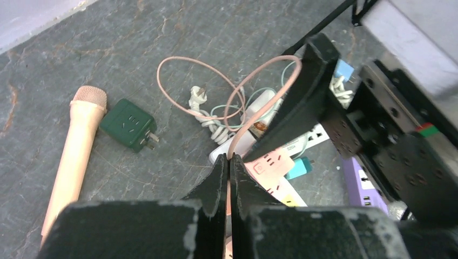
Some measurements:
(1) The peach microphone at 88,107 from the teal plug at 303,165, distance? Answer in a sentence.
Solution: The teal plug at 303,165 lies at a distance from the peach microphone at 88,107 of about 13.5 in.
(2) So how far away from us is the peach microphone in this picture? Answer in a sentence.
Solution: The picture puts the peach microphone at a depth of 13.3 in.
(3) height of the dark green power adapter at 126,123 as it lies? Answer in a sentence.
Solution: The dark green power adapter at 126,123 stands 2.3 in high.
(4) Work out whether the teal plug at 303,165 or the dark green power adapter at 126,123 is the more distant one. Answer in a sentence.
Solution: In this photo, of the teal plug at 303,165 and the dark green power adapter at 126,123, the more distant one is the teal plug.
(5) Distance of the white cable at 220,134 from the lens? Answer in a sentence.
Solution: The white cable at 220,134 is at a depth of 15.3 in.
